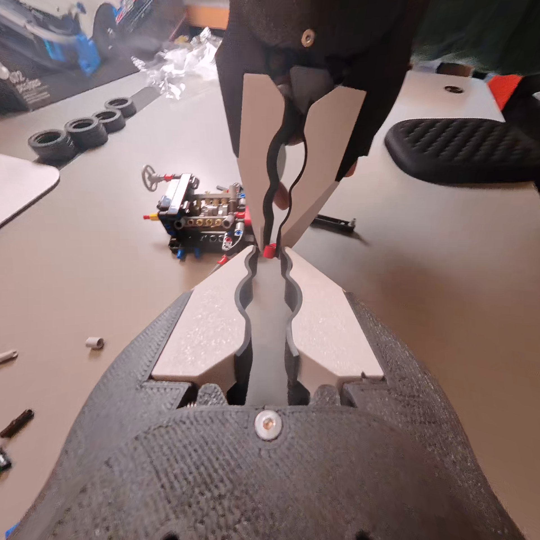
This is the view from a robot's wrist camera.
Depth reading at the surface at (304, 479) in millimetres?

About 43mm.

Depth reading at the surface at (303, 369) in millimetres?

About 69mm.

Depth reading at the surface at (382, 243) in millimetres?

About 224mm.

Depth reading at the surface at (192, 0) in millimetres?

About 524mm.

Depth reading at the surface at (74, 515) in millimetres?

About 38mm.

